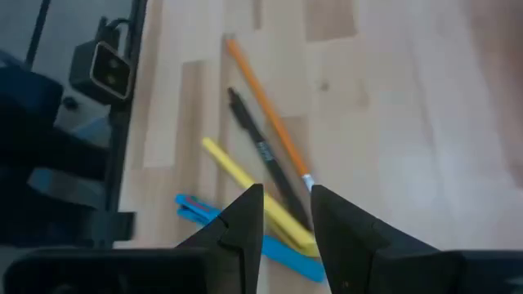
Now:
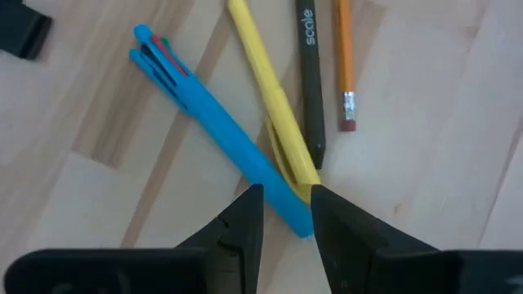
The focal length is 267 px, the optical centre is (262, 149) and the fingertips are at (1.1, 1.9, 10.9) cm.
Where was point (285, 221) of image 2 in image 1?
[297, 272]
